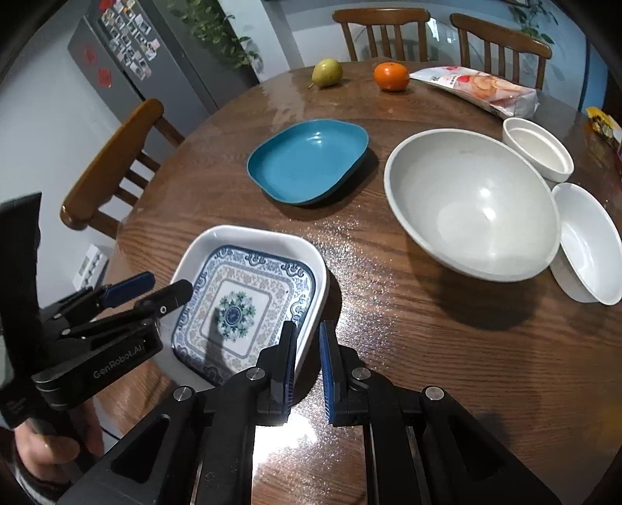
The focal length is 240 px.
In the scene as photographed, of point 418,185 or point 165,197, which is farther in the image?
point 165,197

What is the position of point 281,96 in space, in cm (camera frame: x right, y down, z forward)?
(-5.6, -35.2, 40.6)

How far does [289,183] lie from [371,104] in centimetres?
20.5

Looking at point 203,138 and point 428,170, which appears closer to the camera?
point 428,170

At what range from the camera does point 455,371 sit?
13.4 centimetres

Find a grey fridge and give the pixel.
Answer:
(128, 58)

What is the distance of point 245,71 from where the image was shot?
1.04 m

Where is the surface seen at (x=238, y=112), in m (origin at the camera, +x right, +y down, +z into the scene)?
(-0.151, -0.332, 0.427)

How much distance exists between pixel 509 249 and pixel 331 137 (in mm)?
234

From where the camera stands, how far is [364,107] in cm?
30.4

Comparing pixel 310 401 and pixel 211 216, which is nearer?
pixel 310 401

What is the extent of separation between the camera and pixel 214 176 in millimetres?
322

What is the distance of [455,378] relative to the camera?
131 mm

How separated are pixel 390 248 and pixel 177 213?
29.1cm

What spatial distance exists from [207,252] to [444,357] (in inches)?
9.03

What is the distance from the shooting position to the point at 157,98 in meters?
0.88

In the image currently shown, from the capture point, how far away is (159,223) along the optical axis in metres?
0.31

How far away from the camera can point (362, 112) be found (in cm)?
29.7
